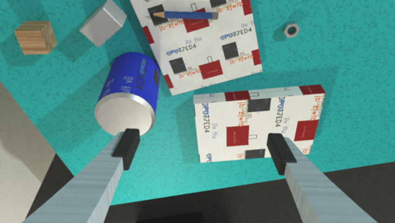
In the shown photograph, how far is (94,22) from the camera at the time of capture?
34.3 centimetres

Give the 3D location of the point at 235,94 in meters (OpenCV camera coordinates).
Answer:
(0.061, -0.027, 0.458)

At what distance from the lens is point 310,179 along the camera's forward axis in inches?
3.88

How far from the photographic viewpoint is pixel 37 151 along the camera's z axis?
0.779m

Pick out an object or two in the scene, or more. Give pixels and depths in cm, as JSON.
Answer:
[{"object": "block", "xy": [103, 23], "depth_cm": 34.5}, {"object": "pencil", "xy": [187, 15], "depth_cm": 36.2}, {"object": "nut", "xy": [291, 33], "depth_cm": 39.8}, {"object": "book", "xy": [201, 42], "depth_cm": 39.6}, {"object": "can", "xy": [129, 94], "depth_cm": 33.0}]

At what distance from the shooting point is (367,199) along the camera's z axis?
6.372 ft

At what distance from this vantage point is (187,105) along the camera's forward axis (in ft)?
1.571

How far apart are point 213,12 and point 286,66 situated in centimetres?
15.0

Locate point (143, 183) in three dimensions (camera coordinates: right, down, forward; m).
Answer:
(-0.116, 0.153, 0.608)

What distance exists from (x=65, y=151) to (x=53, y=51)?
21.4 centimetres

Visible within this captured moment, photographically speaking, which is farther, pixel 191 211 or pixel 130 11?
pixel 191 211

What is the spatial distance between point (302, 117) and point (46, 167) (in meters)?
0.703

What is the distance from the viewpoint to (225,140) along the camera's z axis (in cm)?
50.2

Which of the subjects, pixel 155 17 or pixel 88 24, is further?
pixel 155 17

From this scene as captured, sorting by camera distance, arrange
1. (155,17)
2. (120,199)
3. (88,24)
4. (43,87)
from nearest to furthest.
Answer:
(88,24) < (155,17) < (43,87) < (120,199)

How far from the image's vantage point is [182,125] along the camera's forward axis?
1.666 feet

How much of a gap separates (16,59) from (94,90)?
11.4 cm

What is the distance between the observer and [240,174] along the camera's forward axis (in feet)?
1.978
